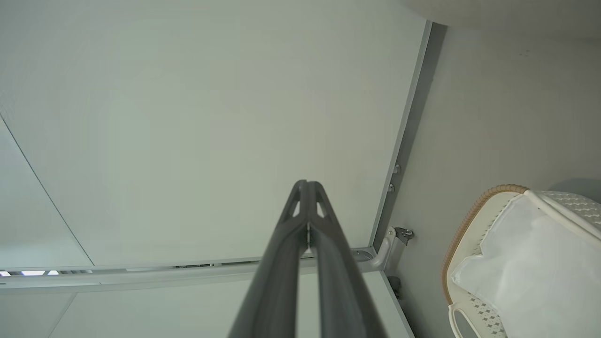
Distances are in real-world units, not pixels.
I want to know how far point 467,285 is from point 130,191. Answer in a sentence.
The vector from point 467,285 to point 130,191 has a length of 0.96 m.
Estimate the distance that separates point 321,20 and point 202,204. Answer in a sentence.
Measured point to point, point 321,20 and point 202,204 are 0.68 m apart.
What's the distance to point 202,204 from the camera position? Answer in a sentence.
The range from the camera to point 202,204 is 0.81 m.
What's the range from the camera to point 467,285? Answer in a sentence.
The range from the camera to point 467,285 is 0.45 m.
point 212,134 further than 0.3 m from cam
Reply YES or NO.
YES
Work out how far point 383,103 is from point 212,134. Answer in a sentence.
In the real scene, point 383,103 and point 212,134 are separated by 0.52 m, point to point.
